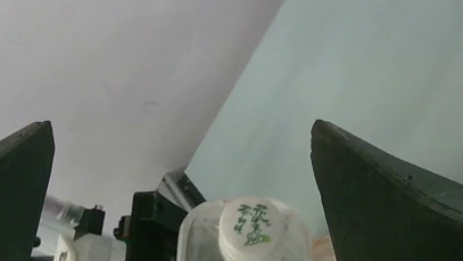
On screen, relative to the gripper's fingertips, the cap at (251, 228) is lower.
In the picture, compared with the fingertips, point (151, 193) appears lower.
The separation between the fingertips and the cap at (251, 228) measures 0.100 m.
